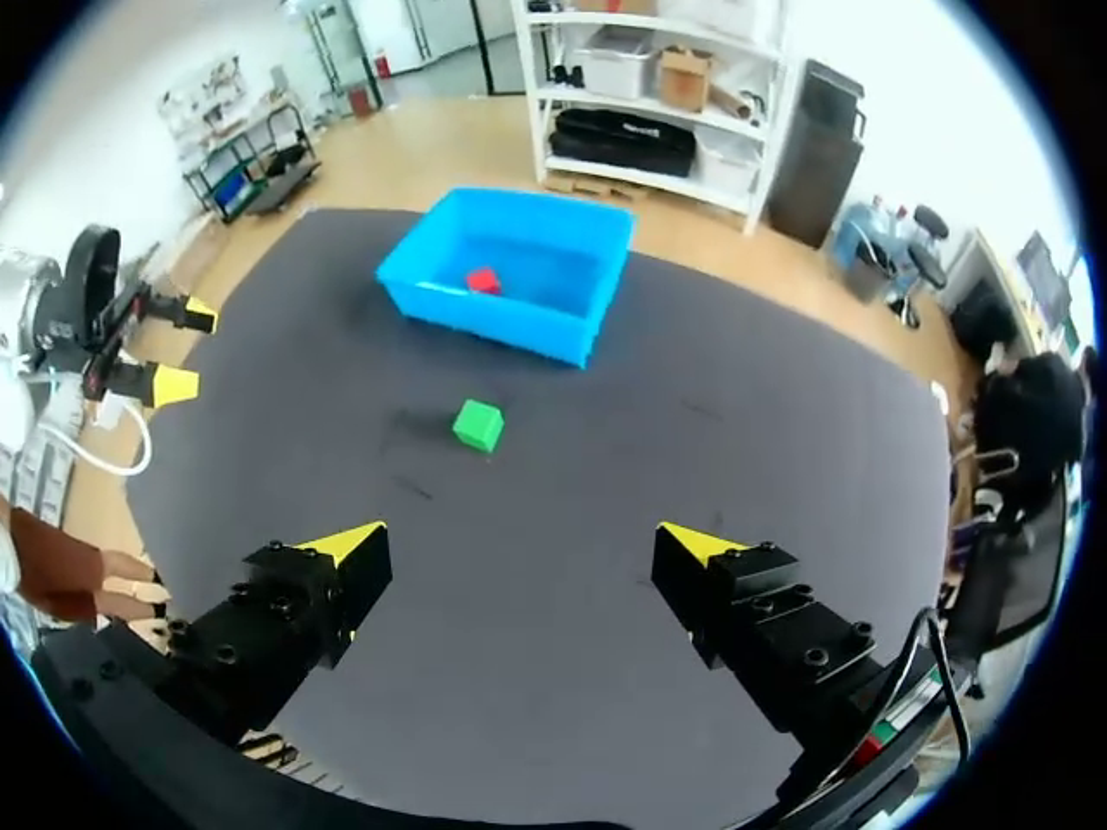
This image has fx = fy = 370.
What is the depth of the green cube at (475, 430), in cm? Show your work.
True span ~ 3.7 cm
Edges: (469, 445), (487, 404)
Apparent span = sqrt((487 - 469)**2 + (445 - 404)**2) = 45 px
Depth = focal length * true span / apparent span = 370 * 3.7 / 45 = 30.4 cm
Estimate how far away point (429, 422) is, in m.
0.334
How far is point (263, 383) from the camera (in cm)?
37.4
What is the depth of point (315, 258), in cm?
47.4
